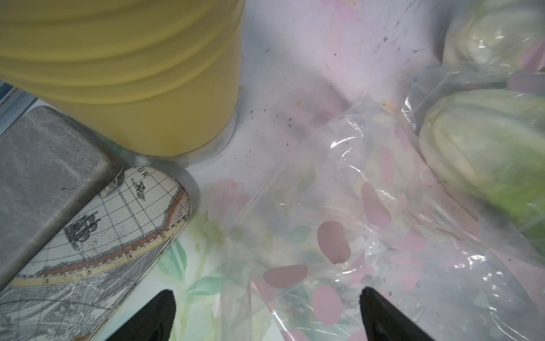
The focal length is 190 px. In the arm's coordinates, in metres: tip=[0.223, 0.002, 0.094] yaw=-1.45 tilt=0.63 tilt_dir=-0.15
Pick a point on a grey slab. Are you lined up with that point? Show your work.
Grey slab: pixel (44, 177)
Going straight down, the gripper lands at: (248, 253)
Gap right in the picture ≈ -0.145 m
Gap up in the picture ≈ 0.059 m
Picture right, in the arm's axes = (cos(yaw), sin(yaw)) = (cos(-1.45), sin(-1.45)) = (0.121, -0.993)
Picture up, in the arm's axes = (-sin(yaw), cos(yaw)) = (0.993, 0.121)
Move = gap right × picture right + gap up × picture up = -0.145 × (0.121, -0.993) + 0.059 × (0.993, 0.121) = (0.041, 0.151) m
Target = tip + move = (0.223, 0.002) + (0.041, 0.151) = (0.264, 0.153) m
Length of the move = √(0.041² + 0.151²) = 0.156 m
Lined up (within 0.02 m)? 0.156 ≥ 0.02, so no
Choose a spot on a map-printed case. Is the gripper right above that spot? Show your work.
Map-printed case: pixel (97, 251)
Going straight down, the gripper lands at: (248, 253)
Gap right in the picture ≈ -0.107 m
Gap up in the picture ≈ 0.012 m
Picture right, in the arm's axes = (cos(yaw), sin(yaw)) = (cos(-1.45), sin(-1.45)) = (0.121, -0.993)
Picture up, in the arm's axes = (-sin(yaw), cos(yaw)) = (0.993, 0.121)
Move = gap right × picture right + gap up × picture up = -0.107 × (0.121, -0.993) + 0.012 × (0.993, 0.121) = (-0.001, 0.108) m
Target = tip + move = (0.223, 0.002) + (-0.001, 0.108) = (0.222, 0.110) m
Length of the move = √((-0.001)² + 0.108²) = 0.108 m
Lined up (within 0.02 m)? 0.108 ≥ 0.02, so no
